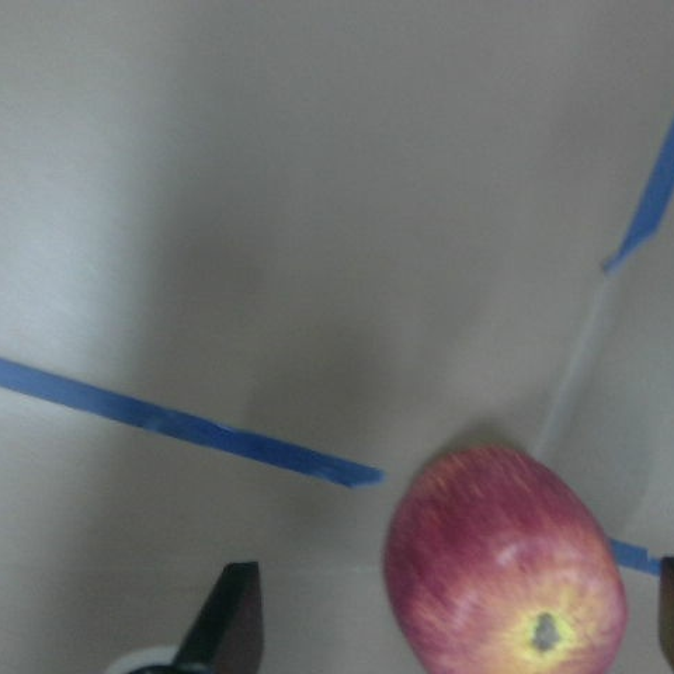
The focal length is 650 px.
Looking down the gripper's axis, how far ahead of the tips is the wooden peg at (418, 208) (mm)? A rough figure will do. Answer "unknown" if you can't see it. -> unknown
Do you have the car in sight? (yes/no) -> no
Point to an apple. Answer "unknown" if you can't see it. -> (504, 560)
